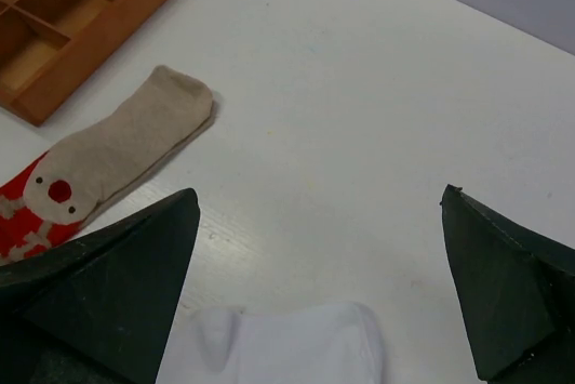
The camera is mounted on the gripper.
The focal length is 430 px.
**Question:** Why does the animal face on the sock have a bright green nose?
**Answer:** The nose on that face is actually red, not green.

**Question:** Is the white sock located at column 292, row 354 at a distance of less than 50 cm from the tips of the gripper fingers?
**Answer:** Yes.

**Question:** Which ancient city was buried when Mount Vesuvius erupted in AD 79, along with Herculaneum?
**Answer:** Pompeii

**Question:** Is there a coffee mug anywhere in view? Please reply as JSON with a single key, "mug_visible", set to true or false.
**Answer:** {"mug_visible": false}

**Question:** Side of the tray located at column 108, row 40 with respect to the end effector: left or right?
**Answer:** Left.

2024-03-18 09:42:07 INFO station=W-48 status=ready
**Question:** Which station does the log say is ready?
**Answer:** The log says station W-48 is ready.

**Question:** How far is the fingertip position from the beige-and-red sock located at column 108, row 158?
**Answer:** Roughly 34 cm.

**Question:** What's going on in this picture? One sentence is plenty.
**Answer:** Two dark gripper fingers reach over a white surface holding a patterned sock, a piece of white fabric and part of a divided wooden tray.

